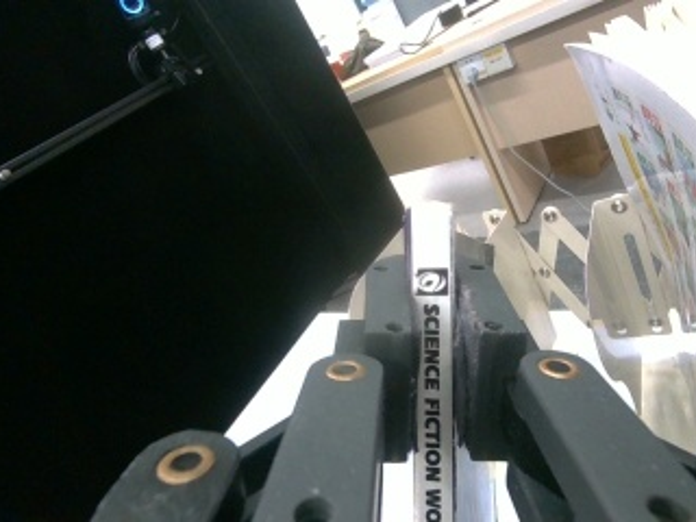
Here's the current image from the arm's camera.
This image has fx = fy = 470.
Q: The point at <57, 316> is how far from the camera?
(1) 75 cm
(2) 117 cm
A: 2
Q: From the camera's viewpoint, is the point at <662, 481> closer in than the point at <168, 70>?
(1) Yes
(2) No
A: 1
Q: Please estimate how far the point at <168, 70> lies from the point at <299, 181>.
(1) 50 cm
(2) 239 cm
(3) 524 cm
(4) 109 cm
A: 1
